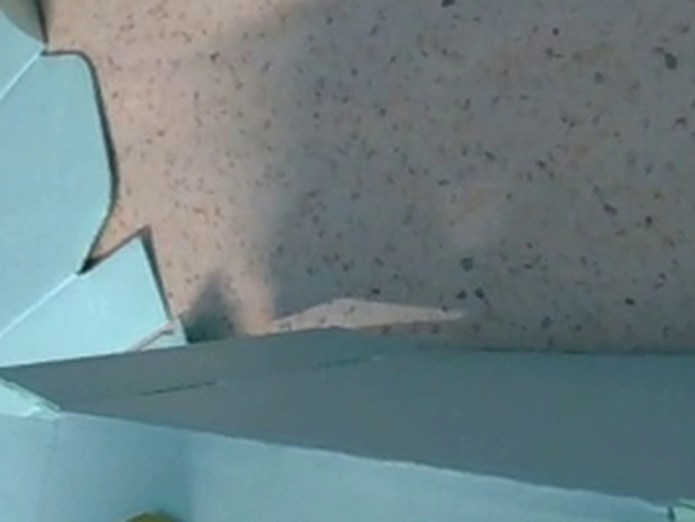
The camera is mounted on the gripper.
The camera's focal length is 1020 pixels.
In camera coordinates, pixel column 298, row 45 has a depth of 32cm.
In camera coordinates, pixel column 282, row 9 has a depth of 32cm.
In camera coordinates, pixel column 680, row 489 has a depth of 10cm.
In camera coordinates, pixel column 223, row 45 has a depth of 35cm.
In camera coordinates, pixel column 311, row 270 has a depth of 32cm.
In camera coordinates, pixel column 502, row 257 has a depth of 26cm.
